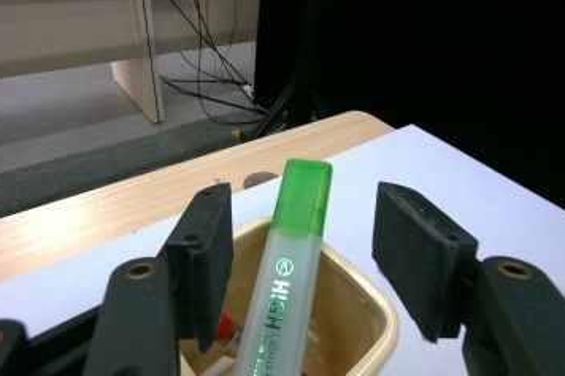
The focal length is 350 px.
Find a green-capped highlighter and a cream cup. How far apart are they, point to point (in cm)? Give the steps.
Green-capped highlighter: at (294, 257), depth: about 12.9 cm
Cream cup: at (361, 311), depth: about 15.2 cm
Offset in the image plane: about 4.2 cm
Depth offset = 15.2 - 12.9 = 2.3 cm
Straight-line distance = sqrt(offset in the image plane^2 + depth offset^2) = sqrt(4.2^2 + 2.3^2) = 4.8 cm
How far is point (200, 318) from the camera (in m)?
0.07
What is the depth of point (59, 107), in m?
1.71
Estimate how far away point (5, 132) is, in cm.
150.7
